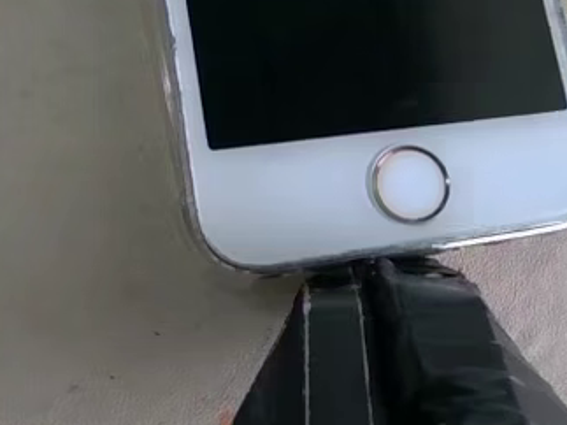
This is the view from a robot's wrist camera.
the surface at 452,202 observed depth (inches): 4
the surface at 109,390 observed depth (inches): 4
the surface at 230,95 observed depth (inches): 4
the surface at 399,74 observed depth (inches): 4
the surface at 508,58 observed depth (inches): 4
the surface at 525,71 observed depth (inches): 4
